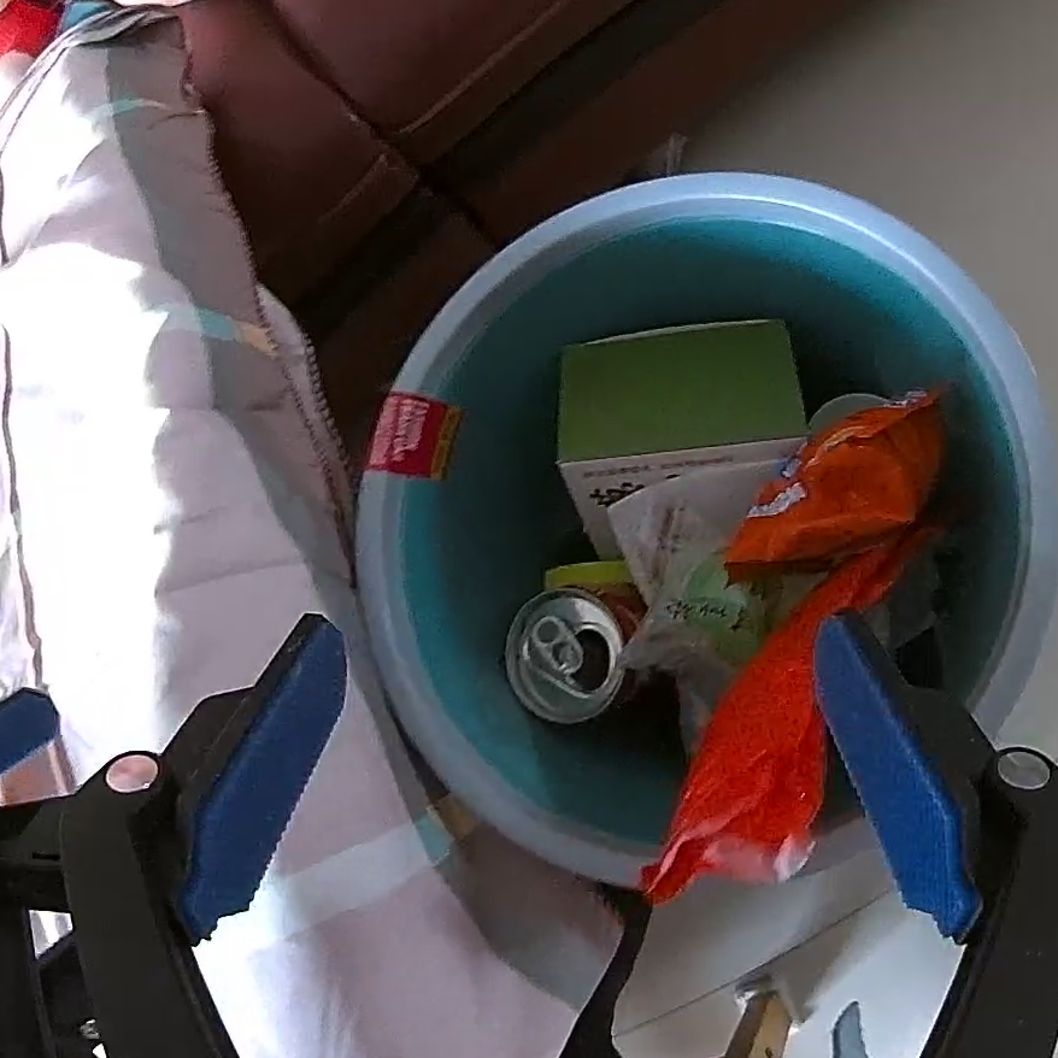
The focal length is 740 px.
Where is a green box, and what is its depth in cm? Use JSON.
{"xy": [679, 386], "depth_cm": 28.9}
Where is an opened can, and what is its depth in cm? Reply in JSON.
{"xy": [564, 651], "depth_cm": 28.5}
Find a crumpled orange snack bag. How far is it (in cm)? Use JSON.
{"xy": [847, 488], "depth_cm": 23.4}
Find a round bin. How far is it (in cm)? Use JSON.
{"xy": [715, 193], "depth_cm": 24.2}
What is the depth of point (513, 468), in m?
0.33
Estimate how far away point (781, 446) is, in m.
0.27
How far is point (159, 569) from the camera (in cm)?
20.5
